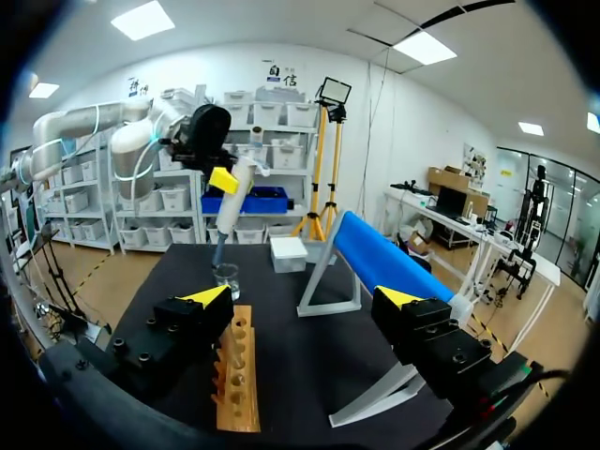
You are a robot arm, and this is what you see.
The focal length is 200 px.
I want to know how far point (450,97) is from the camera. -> 2.317m.
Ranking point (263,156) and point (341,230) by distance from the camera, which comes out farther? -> Point (263,156).
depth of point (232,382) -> 0.191m.
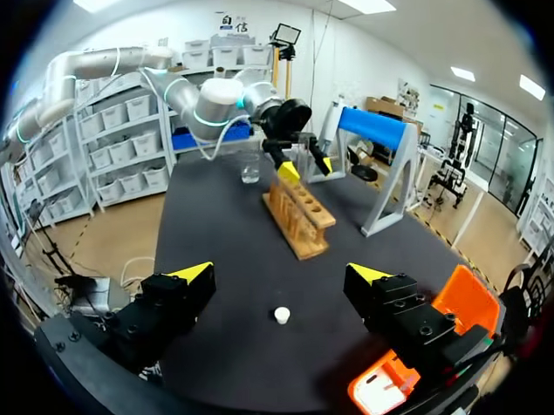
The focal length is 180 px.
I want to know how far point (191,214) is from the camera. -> 0.464m.
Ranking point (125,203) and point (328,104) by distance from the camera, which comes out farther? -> Point (328,104).
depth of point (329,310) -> 0.261m.
